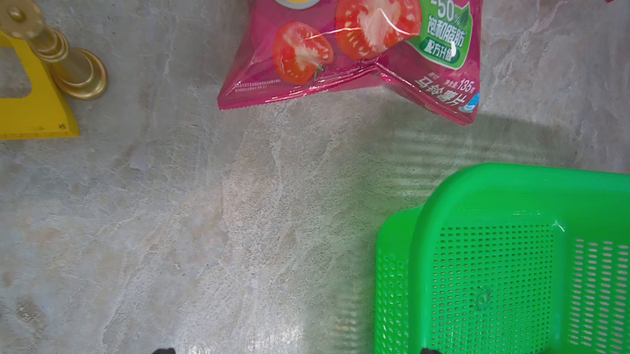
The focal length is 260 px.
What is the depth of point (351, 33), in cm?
15.4
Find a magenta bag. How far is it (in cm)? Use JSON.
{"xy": [346, 28], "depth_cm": 15.2}
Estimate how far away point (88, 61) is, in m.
0.166
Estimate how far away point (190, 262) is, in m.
0.205
